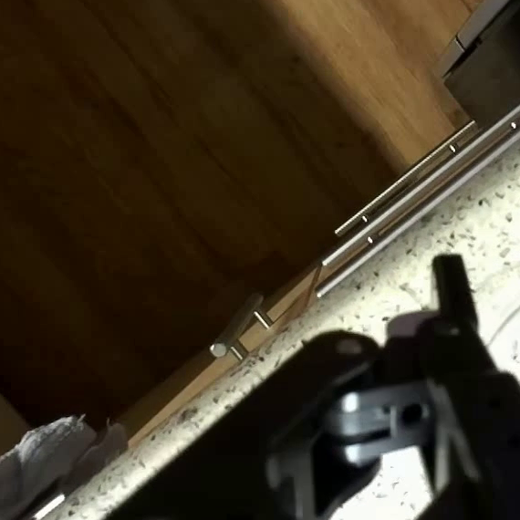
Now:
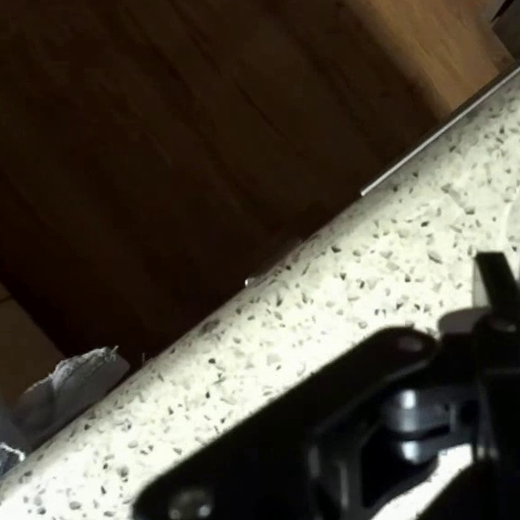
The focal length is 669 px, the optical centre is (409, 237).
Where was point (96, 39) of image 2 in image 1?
[52, 91]
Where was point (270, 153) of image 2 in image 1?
[228, 203]
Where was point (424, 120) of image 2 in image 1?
[379, 170]
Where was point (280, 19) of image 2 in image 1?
[238, 73]
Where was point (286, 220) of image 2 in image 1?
[245, 268]
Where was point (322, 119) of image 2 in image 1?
[280, 169]
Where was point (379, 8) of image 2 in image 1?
[335, 63]
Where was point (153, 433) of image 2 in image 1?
hidden
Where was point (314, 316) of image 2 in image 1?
hidden
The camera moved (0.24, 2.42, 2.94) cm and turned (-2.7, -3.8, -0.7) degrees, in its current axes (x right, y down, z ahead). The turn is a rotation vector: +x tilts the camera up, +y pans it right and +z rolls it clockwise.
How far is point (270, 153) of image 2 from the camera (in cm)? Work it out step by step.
In image 1: (228, 203)
Lens distortion: small
Without the rotation = (228, 203) rotated by (2.7, 3.8, 0.7) degrees = (275, 170)
Parallax in y = 170 − 153 = 17 px
Pixels from centre = 170 − 237 = -67 px
Depth = (focal length × move down − pixels from centre × move ahead) ÷ parallax = (669 × 2.42 − (-67) × 2.94) ÷ 17 = (1618.98 − (-196.98)) ÷ 17 = 1815.96 ÷ 17 = 106.8 cm
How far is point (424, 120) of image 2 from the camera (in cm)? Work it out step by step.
In image 1: (379, 170)
Lens distortion: small
Without the rotation = (379, 170) rotated by (2.7, 3.8, 0.7) degrees = (424, 138)
Parallax in y = 138 − 120 = 18 px
Pixels from centre = 138 − 237 = -99 px
Depth = (focal length × move down − pixels from centre × move ahead) ÷ parallax = (669 × 2.42 − (-99) × 2.94) ÷ 18 = (1618.98 − (-291.06)) ÷ 18 = 1910.04 ÷ 18 = 106.1 cm
